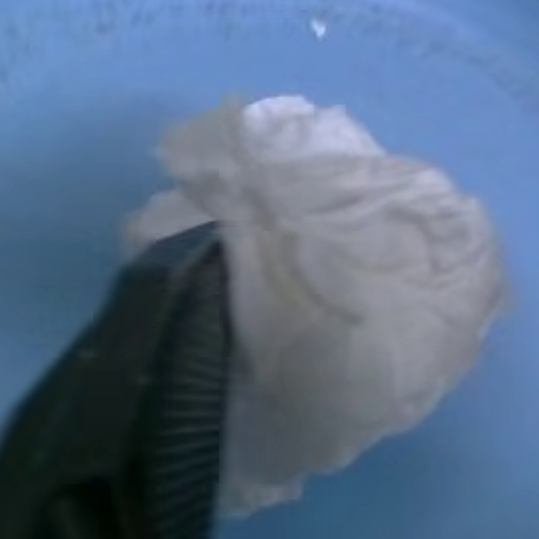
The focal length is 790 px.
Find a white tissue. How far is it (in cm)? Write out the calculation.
Pixel: (366, 269)
Edge pixels: (266, 100), (380, 436)
Span in pixels = sqrt((380 - 266)^2 + (436 - 100)^2) = 355 px
Physical span ≈ 5.1 cm
Depth = focal length * physical span / span in pixels = 790 * 5.1 / 355 = 11.3 cm
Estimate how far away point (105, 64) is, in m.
0.183
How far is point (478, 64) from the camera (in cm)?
21.7
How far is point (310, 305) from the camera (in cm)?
10.0
